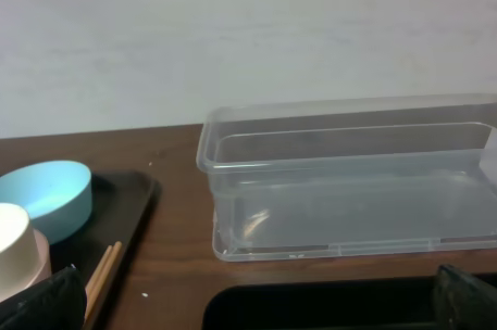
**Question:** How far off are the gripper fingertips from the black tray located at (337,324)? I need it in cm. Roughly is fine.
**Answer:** 20 cm

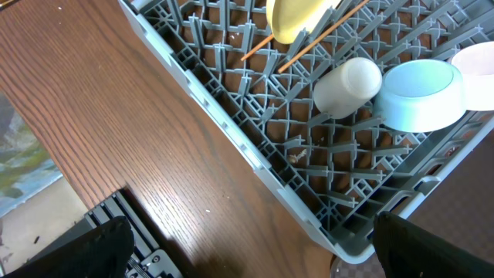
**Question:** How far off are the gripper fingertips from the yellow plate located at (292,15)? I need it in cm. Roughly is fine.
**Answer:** 36 cm

